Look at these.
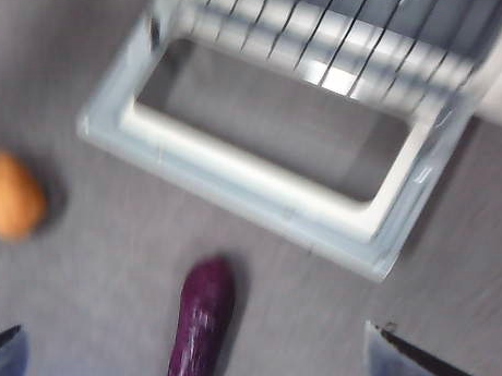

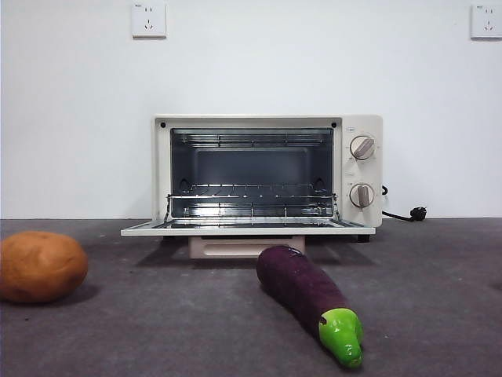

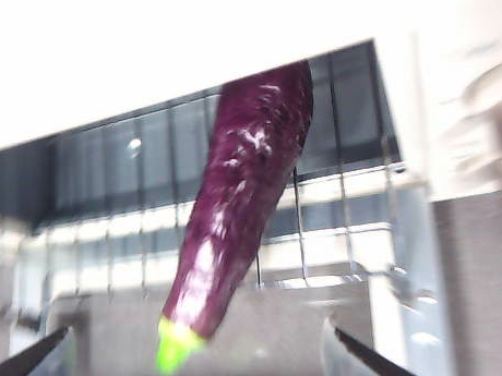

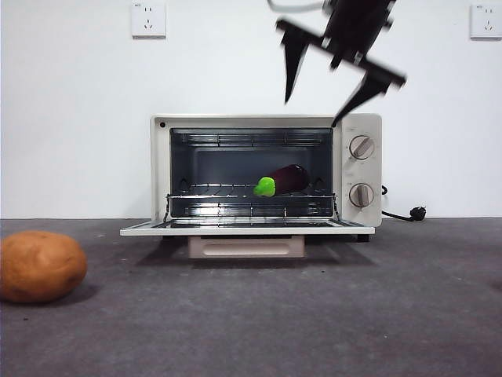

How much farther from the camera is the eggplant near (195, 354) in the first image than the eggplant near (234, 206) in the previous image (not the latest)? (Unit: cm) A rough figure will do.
17 cm

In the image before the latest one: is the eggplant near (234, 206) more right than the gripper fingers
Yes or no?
yes

